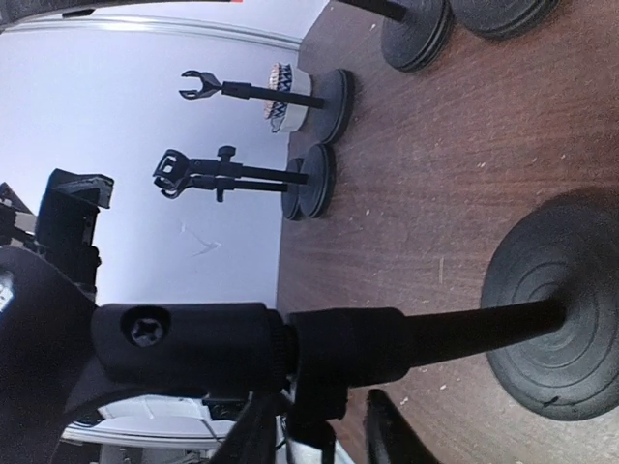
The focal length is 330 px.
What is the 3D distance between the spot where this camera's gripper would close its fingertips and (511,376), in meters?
0.120

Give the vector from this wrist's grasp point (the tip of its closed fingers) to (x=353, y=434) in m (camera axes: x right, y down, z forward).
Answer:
(0.043, 0.180, 0.232)

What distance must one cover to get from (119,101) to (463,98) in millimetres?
711

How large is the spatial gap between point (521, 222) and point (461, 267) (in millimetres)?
67

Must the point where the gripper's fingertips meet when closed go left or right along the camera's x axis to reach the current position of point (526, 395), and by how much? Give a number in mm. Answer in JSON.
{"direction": "right", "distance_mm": 109}

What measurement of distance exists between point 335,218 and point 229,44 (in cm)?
56.6

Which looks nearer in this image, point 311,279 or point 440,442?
point 440,442

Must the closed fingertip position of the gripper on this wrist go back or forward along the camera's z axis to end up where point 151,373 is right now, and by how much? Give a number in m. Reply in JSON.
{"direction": "back", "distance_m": 0.027}

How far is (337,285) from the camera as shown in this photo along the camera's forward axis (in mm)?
406

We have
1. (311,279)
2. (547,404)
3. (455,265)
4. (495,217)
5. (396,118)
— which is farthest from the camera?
(311,279)

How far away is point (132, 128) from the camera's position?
0.630m

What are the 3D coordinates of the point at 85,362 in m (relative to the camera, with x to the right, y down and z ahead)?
(-0.055, 0.032, 0.062)

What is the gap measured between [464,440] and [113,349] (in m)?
0.225

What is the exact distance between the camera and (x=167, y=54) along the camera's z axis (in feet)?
2.133

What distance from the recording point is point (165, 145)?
0.660 metres

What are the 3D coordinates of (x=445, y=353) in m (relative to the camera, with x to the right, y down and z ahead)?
(0.041, 0.038, 0.092)

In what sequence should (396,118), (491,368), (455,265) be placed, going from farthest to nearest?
(396,118)
(455,265)
(491,368)

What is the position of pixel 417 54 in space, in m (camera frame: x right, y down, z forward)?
(0.090, -0.152, 0.248)

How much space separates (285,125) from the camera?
0.591 m

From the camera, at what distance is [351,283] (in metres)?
0.371

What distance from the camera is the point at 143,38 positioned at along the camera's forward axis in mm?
626

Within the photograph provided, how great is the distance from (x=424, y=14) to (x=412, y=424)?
34.9 centimetres

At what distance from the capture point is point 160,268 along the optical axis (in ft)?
2.188

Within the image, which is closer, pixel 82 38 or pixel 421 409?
pixel 421 409

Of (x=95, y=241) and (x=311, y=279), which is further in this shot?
(x=95, y=241)

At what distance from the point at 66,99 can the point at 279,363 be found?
82.3 cm

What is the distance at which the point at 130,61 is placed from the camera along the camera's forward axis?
61.9 cm
